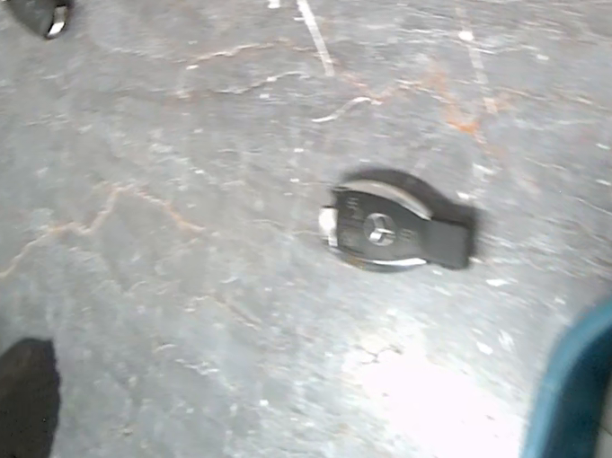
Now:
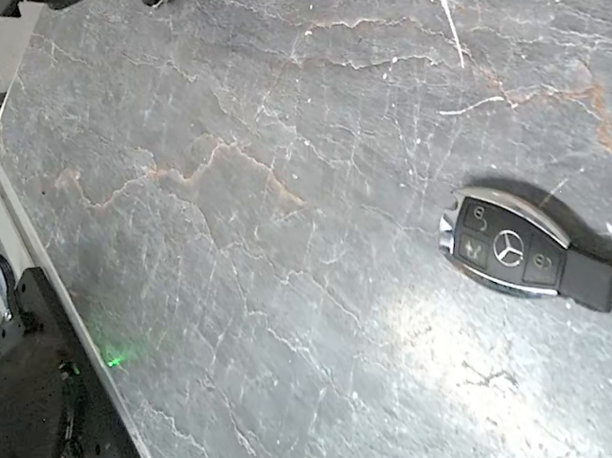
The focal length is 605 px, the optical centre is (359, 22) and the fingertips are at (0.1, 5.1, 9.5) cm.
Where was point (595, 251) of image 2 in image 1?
[452, 217]
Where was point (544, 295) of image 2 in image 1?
[414, 265]
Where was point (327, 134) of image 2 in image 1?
[217, 159]
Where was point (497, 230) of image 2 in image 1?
[369, 215]
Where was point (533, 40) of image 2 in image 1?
[386, 42]
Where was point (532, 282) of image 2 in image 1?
[402, 256]
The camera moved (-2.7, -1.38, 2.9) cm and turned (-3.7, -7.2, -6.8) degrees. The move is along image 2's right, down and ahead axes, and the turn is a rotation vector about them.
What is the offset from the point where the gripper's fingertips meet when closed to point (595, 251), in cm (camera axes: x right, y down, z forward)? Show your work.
Match in image 1: (452, 217)
Lens distortion: small
Corrected for the turn = (452, 217) rotated by (3.7, 7.2, 6.8) degrees = (507, 193)
Shift in x = 507 − 595 = -88 px
Pixels from centre = 507 − 359 = 148 px
Depth = (focal length × move right − pixels from centre × move ahead) / shift = (605 × (-2.7) − 148 × 2.9) / (-88) = (-1633.5 − 429.2) / (-88) = -2062.7 / (-88) = 23.4 cm
Right of the camera ≈ 9.2 cm
Down from the camera ≈ 8.3 cm
Offset = (right, down, depth) − fingertips = (9.2, 8.3, 23.4) − (0.1, 5.1, 9.5) = (9.1, 3.2, 13.9) cm
Between the fingers? no
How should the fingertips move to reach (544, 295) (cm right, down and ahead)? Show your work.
Match in image 1: (414, 265)
Lens distortion: small
Corrected for the turn = (414, 265) rotated by (3.7, 7.2, 6.8) degrees = (463, 233)
Shift in x = 463 − 544 = -81 px
Pixels from centre = 463 − 359 = 104 px
Depth = (focal length × move right − pixels from centre × move ahead) / shift = (605 × (-2.7) − 104 × 2.9) / (-81) = (-1633.5 − 301.6) / (-81) = -1935.1 / (-81) = 23.9 cm
Right of the camera ≈ 7.3 cm
Down from the camera ≈ 10.0 cm
Offset = (right, down, depth) − fingertips = (7.3, 10.0, 23.9) − (0.1, 5.1, 9.5) = (7.2, 4.9, 14.4) cm
Between the fingers? no
